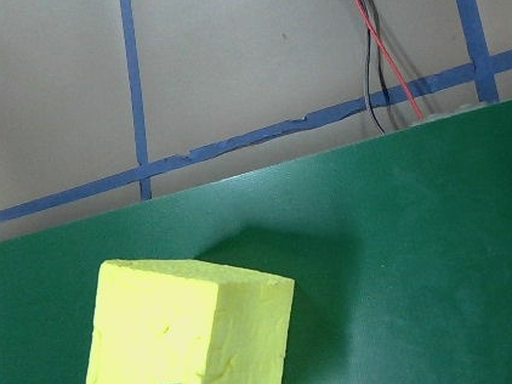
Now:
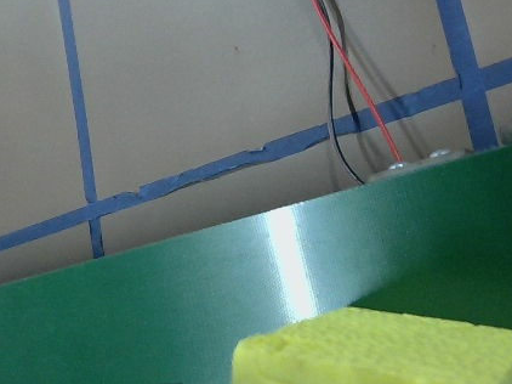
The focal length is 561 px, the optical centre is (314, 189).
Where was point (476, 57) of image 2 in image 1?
[487, 47]
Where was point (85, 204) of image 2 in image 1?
[136, 166]
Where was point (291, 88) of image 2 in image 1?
[332, 68]
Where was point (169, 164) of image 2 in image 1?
[218, 131]
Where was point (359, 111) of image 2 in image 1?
[389, 88]
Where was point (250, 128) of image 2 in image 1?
[294, 101]
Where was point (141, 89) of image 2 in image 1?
[195, 67]
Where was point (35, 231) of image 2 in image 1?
[86, 190]
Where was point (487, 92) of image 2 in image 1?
[495, 75]
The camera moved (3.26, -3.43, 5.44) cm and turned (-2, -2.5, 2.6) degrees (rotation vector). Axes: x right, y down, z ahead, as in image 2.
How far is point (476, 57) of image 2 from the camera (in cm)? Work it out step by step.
Same point in image 1: (487, 47)
Lens distortion: small
Corrected for the turn = (487, 47) rotated by (2, 2.5, -2.6) degrees = (509, 15)
Shift in y = 15 − 57 = -42 px
Pixels from centre = 15 − 189 = -174 px
Depth = (focal length × move down − pixels from centre × move ahead) ÷ shift = (561 × (-3.43) − (-174) × 5.44) ÷ (-42) = (-1924.23 − (-946.56)) ÷ (-42) = -977.67 ÷ (-42) = 23.3 cm
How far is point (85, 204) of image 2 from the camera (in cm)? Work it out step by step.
Same point in image 1: (136, 166)
Lens distortion: small
Corrected for the turn = (136, 166) rotated by (2, 2.5, -2.6) degrees = (161, 154)
Shift in x = 161 − 85 = 76 px
Pixels from centre = 161 − 314 = -153 px
Depth = (focal length × move right − pixels from centre × move ahead) ÷ shift = (561 × 3.26 − (-153) × 5.44) ÷ 76 = (1828.86 − (-832.32)) ÷ 76 = 2661.18 ÷ 76 = 35.0 cm
